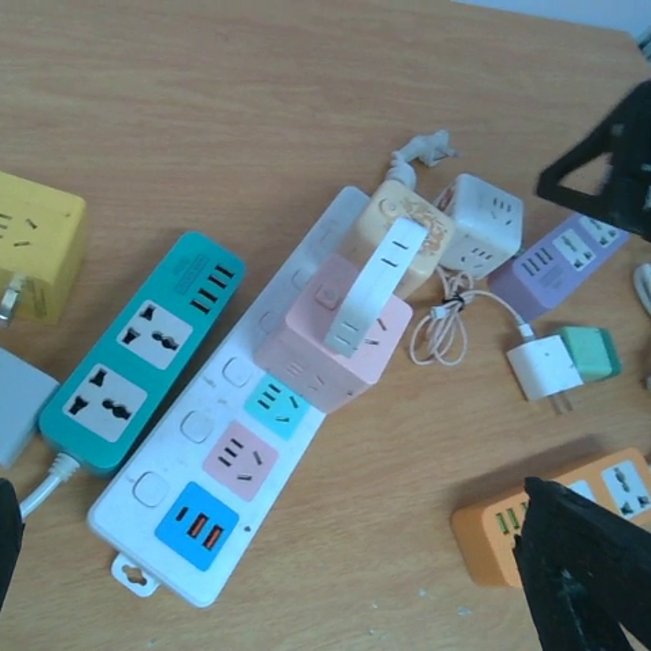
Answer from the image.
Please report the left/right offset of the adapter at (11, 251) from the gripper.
5.3 in left

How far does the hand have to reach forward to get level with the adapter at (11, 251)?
7.5 in

